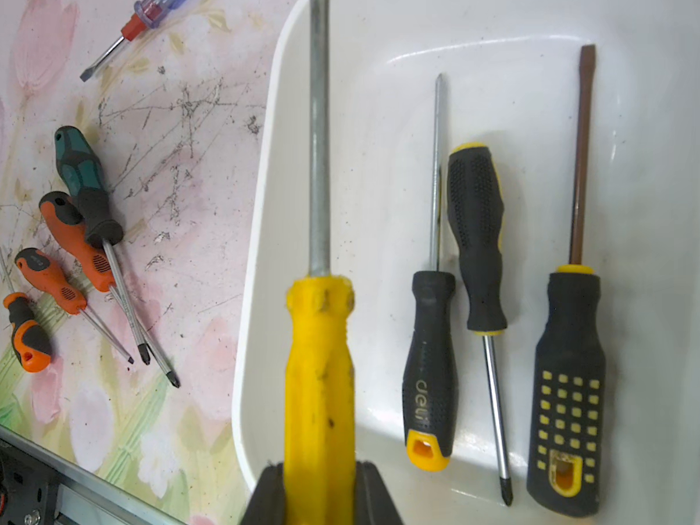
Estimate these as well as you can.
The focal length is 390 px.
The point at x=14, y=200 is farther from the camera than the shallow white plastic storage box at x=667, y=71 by 8.7 inches.
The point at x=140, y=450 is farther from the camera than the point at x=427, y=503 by 4.0 inches.
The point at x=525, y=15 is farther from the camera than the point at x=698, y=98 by 2.5 inches.
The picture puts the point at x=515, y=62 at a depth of 8.2 inches.
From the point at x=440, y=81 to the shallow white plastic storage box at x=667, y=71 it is 3.7 inches.
